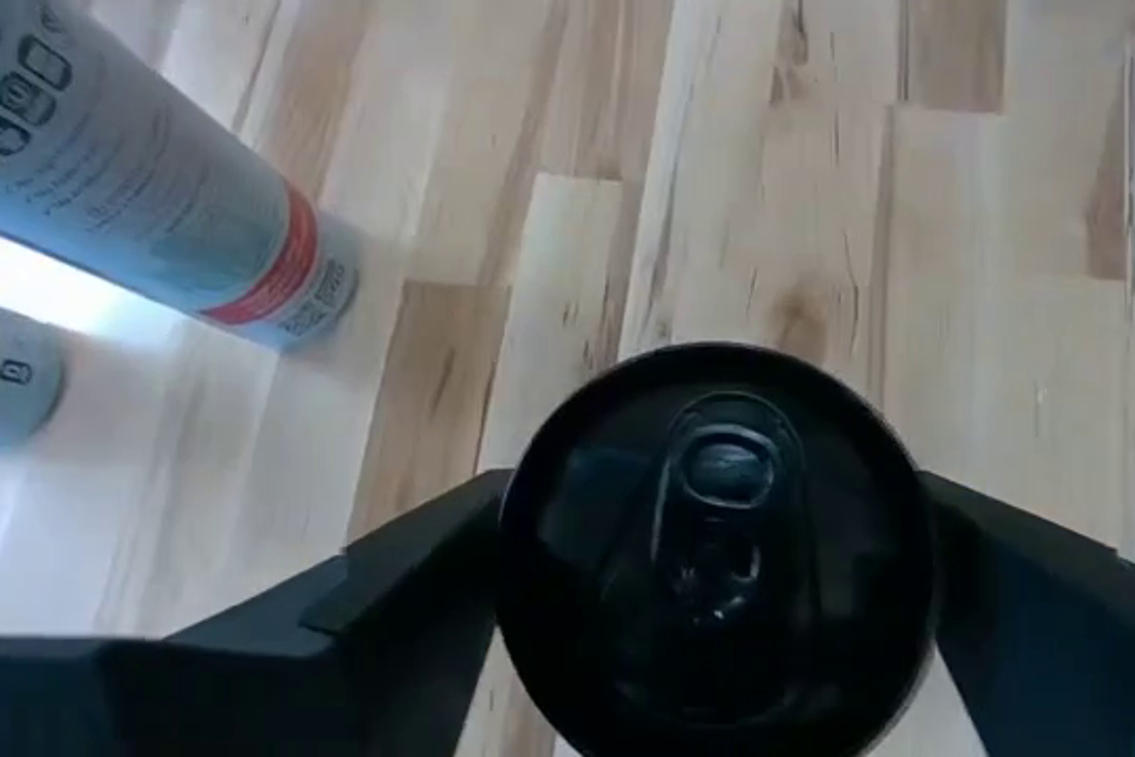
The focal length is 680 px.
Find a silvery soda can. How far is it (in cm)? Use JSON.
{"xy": [125, 186], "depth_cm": 16.4}
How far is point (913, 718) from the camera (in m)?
0.22
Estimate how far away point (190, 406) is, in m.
0.26
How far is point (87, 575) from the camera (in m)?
0.25
